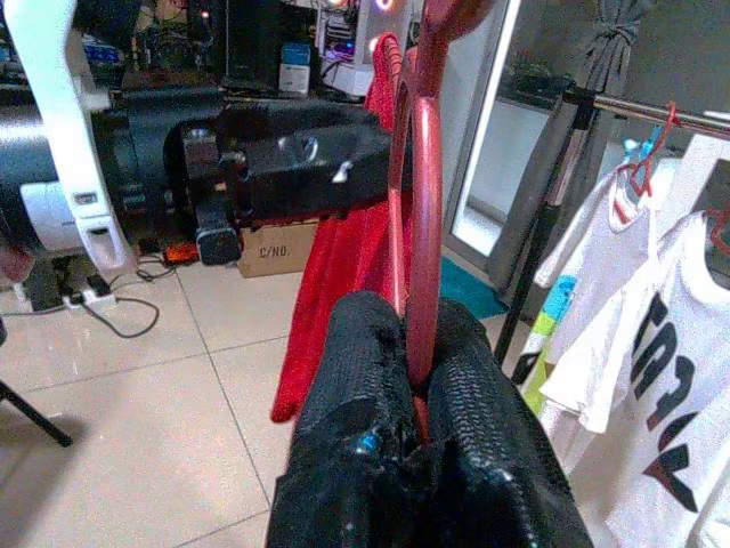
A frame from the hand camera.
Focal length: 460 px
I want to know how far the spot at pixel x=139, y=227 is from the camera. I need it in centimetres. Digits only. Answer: 14.3
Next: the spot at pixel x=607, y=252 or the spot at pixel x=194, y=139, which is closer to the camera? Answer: spot at pixel x=194, y=139
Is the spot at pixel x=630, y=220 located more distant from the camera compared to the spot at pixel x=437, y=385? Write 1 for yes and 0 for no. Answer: 1
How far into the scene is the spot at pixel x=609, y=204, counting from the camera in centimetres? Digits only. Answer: 71.3
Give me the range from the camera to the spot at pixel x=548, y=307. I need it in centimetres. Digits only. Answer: 81.8
